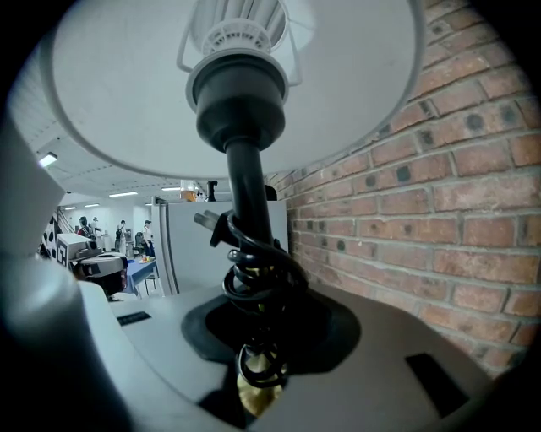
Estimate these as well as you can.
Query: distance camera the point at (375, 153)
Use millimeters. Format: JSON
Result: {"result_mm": 245}
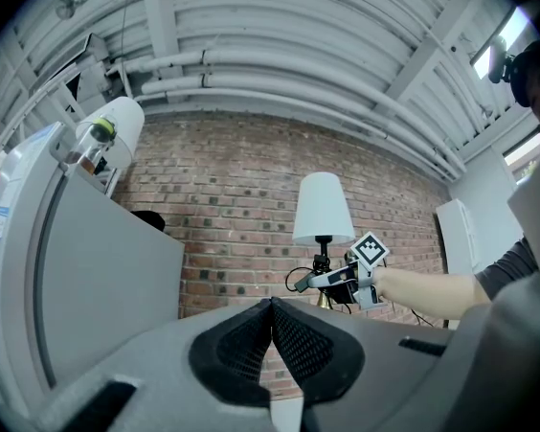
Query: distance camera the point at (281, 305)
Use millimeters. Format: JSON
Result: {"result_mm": 90}
